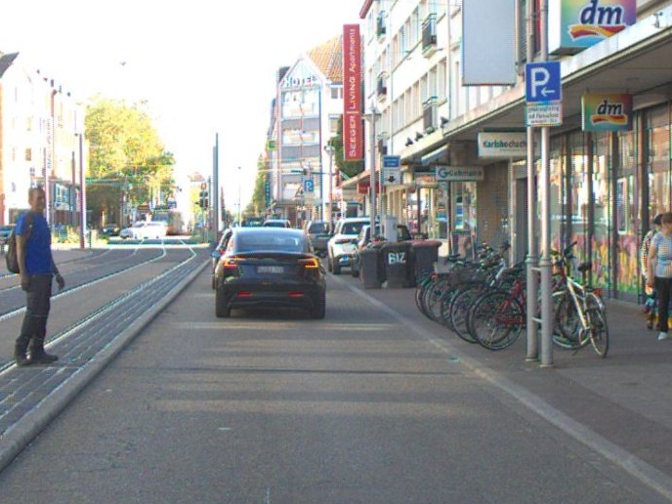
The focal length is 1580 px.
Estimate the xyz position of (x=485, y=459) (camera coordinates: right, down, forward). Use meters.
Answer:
(1.02, 1.35, 10.84)

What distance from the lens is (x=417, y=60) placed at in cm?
6288

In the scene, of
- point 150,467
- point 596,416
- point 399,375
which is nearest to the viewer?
point 150,467

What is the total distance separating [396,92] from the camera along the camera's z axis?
236 ft

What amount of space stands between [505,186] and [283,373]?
81.5ft

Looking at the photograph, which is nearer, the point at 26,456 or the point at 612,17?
the point at 26,456

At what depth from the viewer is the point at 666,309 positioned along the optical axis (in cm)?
2004

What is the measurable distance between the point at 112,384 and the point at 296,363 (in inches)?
121

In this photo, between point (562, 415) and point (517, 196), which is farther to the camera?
point (517, 196)

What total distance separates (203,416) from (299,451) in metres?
2.03

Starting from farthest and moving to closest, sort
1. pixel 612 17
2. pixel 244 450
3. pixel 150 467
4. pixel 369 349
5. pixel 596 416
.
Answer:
pixel 612 17, pixel 369 349, pixel 596 416, pixel 244 450, pixel 150 467

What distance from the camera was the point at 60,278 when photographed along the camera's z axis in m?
16.8

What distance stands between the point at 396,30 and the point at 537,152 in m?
36.5

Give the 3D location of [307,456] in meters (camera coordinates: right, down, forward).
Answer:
(-0.19, 1.33, 10.83)

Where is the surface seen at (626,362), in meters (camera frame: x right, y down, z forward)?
(3.15, 1.15, 17.19)

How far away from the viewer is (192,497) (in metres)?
9.16

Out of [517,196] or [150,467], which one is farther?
[517,196]

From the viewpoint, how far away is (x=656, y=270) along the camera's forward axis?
65.2 feet

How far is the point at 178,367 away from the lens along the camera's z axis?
1734 cm

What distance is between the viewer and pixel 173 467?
1016 cm

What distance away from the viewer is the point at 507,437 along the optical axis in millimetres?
11923

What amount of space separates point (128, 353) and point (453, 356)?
13.1 ft

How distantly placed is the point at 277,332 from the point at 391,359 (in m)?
4.68
